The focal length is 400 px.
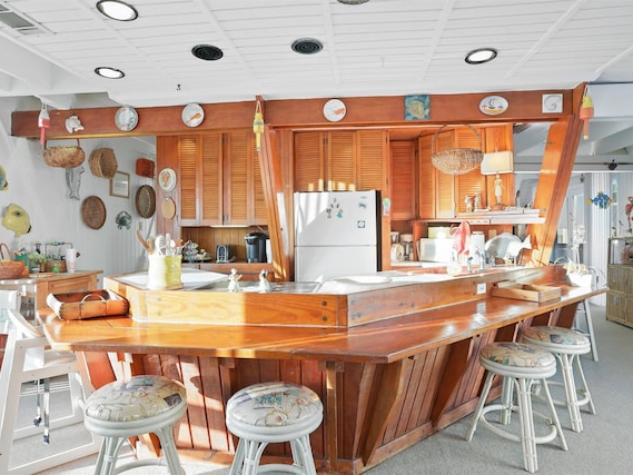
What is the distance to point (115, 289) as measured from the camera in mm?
2666

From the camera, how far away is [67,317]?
227 centimetres

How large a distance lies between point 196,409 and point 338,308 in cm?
95

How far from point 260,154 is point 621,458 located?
10.9 feet

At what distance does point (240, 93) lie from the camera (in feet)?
11.1

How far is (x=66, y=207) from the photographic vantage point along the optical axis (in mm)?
4672

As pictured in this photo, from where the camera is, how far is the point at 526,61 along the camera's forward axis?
9.17 feet

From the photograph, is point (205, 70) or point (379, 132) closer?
point (205, 70)

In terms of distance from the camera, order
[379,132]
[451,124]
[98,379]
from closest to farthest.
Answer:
[98,379] < [451,124] < [379,132]

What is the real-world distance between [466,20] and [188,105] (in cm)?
241

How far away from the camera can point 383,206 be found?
4.81 metres

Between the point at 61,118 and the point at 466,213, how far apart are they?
14.6ft

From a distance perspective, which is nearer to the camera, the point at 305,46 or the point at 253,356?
the point at 253,356

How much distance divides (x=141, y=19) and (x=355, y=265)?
10.1 ft

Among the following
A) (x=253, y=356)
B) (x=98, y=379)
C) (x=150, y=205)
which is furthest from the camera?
(x=150, y=205)

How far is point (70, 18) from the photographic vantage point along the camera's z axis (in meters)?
2.19

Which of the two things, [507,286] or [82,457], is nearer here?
[82,457]

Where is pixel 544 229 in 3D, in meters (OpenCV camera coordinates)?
(2.12, -0.07, 3.77)

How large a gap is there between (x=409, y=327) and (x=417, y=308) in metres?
0.40

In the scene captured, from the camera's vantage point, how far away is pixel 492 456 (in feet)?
7.70

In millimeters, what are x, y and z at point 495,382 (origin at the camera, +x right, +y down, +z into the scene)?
(1398, 1129, 3158)

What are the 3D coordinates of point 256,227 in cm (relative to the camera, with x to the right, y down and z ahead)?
(-75, -12, 502)

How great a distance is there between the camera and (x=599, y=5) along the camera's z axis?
2.10 meters
